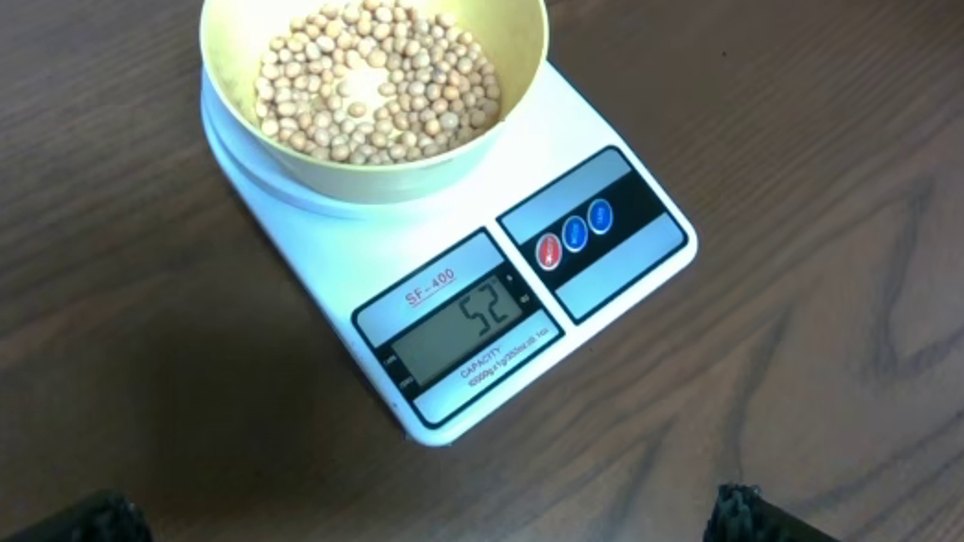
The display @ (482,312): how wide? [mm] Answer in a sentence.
Measured across, the display @ (482,312) comes to 20 millimetres.
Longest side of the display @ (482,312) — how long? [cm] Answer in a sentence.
Tip to tip, the display @ (482,312) measures about 5.1 centimetres.
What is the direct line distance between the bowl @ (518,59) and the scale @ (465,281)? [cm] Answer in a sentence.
In the real scene, the bowl @ (518,59) and the scale @ (465,281) are separated by 8.6 centimetres, point to point.
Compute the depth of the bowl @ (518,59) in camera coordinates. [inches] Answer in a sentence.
Relative to the camera, the bowl @ (518,59) sits at a depth of 8.8 inches.
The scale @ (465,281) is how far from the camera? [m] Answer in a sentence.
From where the picture was taken, the scale @ (465,281) is about 0.242 metres away.
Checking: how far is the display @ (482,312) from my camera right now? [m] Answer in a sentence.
Measured from the camera, the display @ (482,312) is 0.239 metres away.
